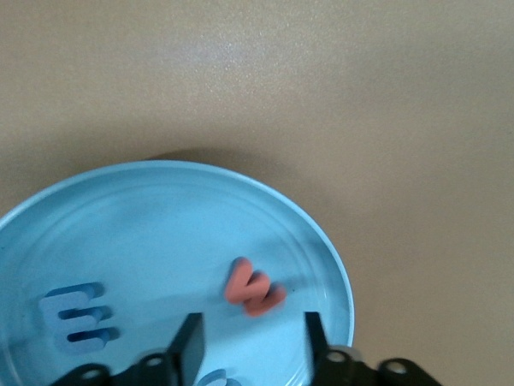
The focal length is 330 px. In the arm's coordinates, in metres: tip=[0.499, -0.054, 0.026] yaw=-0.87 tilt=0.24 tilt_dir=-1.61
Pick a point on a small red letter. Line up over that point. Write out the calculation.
Small red letter: pixel (251, 290)
Spot straight below the gripper: (248, 301)
Error right in the image ≈ 0.002 m
Error up in the image ≈ 0.007 m
Image right, in the arm's axes = (cos(yaw), sin(yaw)) = (cos(-0.87), sin(-0.87)) = (0.645, -0.764)
Image up, in the arm's axes = (-sin(yaw), cos(yaw)) = (0.764, 0.645)
Move = error right × image right + error up × image up = 0.002 × (0.645, -0.764) + 0.007 × (0.764, 0.645) = (0.007, 0.003) m
Goal = tip + move = (0.499, -0.054) + (0.007, 0.003) = (0.506, -0.051) m
Length of the move = √(0.007² + 0.003²) = 0.008 m
Lined up before the move (within 0.02 m)? 0.008 < 0.02, so yes
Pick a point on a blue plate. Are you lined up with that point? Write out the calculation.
Blue plate: pixel (154, 231)
Spot straight below the gripper: (248, 301)
Error right in the image ≈ -0.046 m
Error up in the image ≈ 0.044 m
Image right, in the arm's axes = (cos(yaw), sin(yaw)) = (cos(-0.87), sin(-0.87)) = (0.645, -0.764)
Image up, in the arm's axes = (-sin(yaw), cos(yaw)) = (0.764, 0.645)
Move = error right × image right + error up × image up = -0.046 × (0.645, -0.764) + 0.044 × (0.764, 0.645) = (0.004, 0.064) m
Goal = tip + move = (0.499, -0.054) + (0.004, 0.064) = (0.503, 0.010) m
Length of the move = √(0.004² + 0.064²) = 0.064 m
Lined up (within 0.02 m)? 0.064 ≥ 0.02, so no
